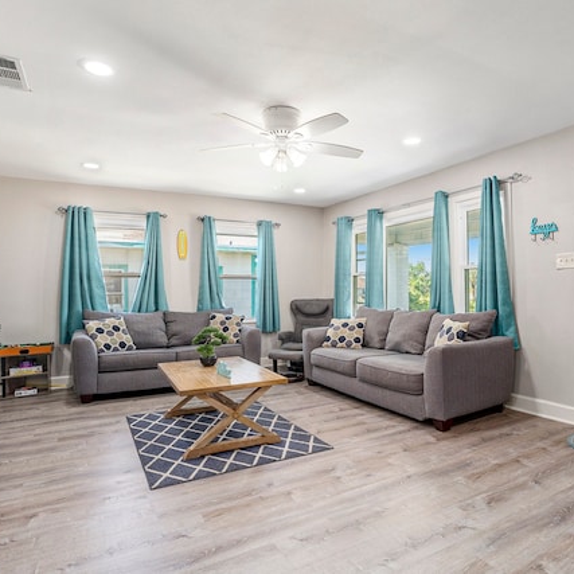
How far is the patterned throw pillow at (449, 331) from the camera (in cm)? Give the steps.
Edges: (436, 334), (467, 334)
Actual span ≈ 28.0 cm
Apparent span = 467 - 436 = 31 px
Focal length ≈ 420 px
Distance from the camera = focal length * actual span / apparent span = 420 * 28.0 / 31 = 379.4 cm
